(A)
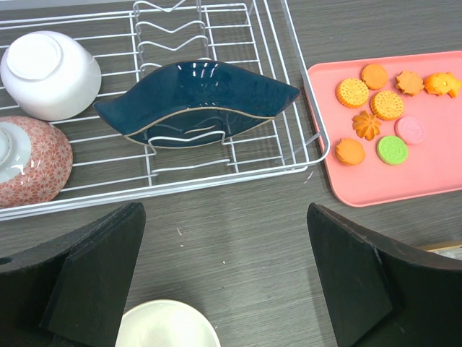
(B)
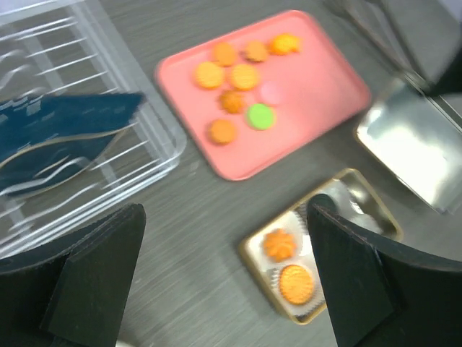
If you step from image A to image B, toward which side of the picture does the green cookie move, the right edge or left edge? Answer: left edge
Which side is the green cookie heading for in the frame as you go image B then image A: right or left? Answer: right
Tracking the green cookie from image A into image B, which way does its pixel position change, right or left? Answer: left
